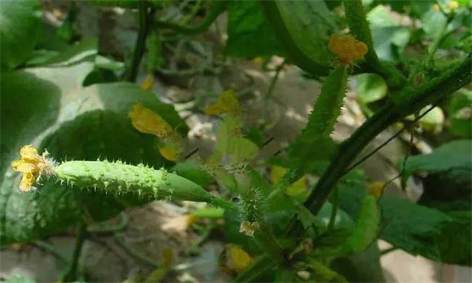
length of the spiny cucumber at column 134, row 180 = 8 cm
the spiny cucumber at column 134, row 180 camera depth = 48 cm
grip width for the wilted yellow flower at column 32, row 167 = 2 cm
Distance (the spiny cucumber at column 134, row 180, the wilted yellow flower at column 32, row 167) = 5 cm
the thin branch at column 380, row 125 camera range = 54 cm
